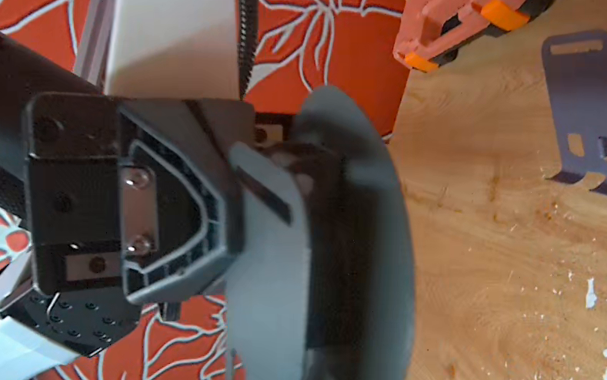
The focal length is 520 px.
proximity winner the point at (379, 216) vs the point at (571, 71) ... the point at (379, 216)
the point at (235, 102) z distance from camera ... 187 mm
distance from camera to the point at (191, 341) ... 826 mm
the point at (477, 196) camera distance ... 503 mm
the point at (442, 103) range from camera ... 643 mm
